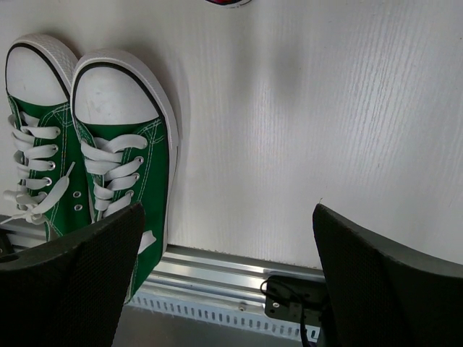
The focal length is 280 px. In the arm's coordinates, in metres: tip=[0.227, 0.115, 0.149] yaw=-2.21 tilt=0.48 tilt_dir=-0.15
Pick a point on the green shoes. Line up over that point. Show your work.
Green shoes: at (108, 159)
Where the gripper would land: (264, 131)
Gap right in the picture: about -0.124 m
Gap up in the picture: about -0.015 m
Picture right, in the arm's axes = (cos(yaw), sin(yaw)) = (cos(-2.21), sin(-2.21)) = (-0.597, -0.803)
Picture up, in the arm's axes = (-sin(yaw), cos(yaw)) = (0.803, -0.597)
Move = gap right * picture right + gap up * picture up = -0.124 * (-0.597, -0.803) + (-0.015) * (0.803, -0.597) = (0.062, 0.109) m
Goal = tip + move = (0.227, 0.115) + (0.062, 0.109) = (0.289, 0.224) m
Distance to move = sqrt(0.062^2 + 0.109^2) = 0.125 m
Lined up already (within 0.02 m)? 0.125 >= 0.02, so no
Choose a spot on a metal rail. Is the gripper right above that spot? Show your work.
Metal rail: at (217, 267)
Where the gripper would land: (264, 131)
Gap right in the picture: about -0.051 m
Gap up in the picture: about -0.190 m
Picture right, in the arm's axes = (cos(yaw), sin(yaw)) = (cos(-2.21), sin(-2.21)) = (-0.597, -0.803)
Picture up, in the arm's axes = (-sin(yaw), cos(yaw)) = (0.803, -0.597)
Move = gap right * picture right + gap up * picture up = -0.051 * (-0.597, -0.803) + (-0.190) * (0.803, -0.597) = (-0.122, 0.154) m
Goal = tip + move = (0.227, 0.115) + (-0.122, 0.154) = (0.105, 0.269) m
Distance to move = sqrt((-0.122)^2 + 0.154^2) = 0.196 m
Lined up (within 0.02 m)? 0.196 >= 0.02, so no
